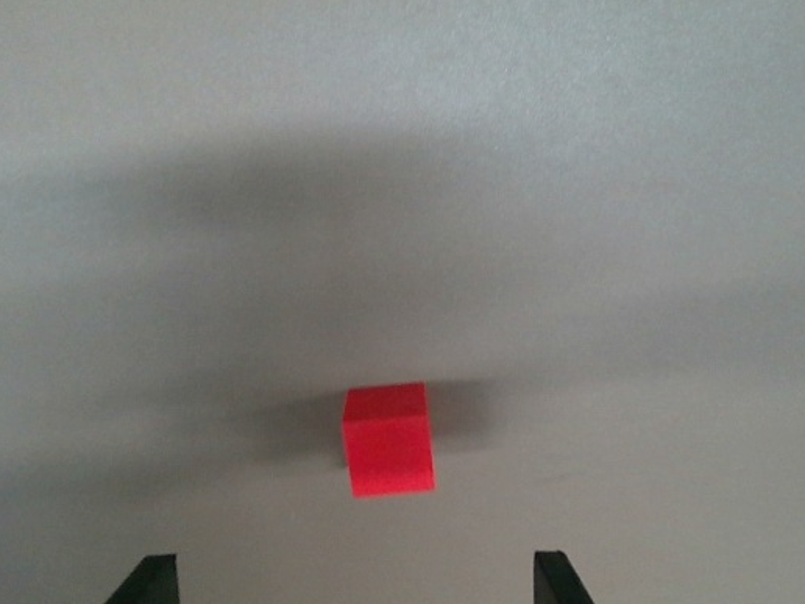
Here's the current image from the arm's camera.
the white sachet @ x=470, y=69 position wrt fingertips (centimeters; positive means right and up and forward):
not in this picture
red cube pixel:
x=390, y=437
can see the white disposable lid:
0
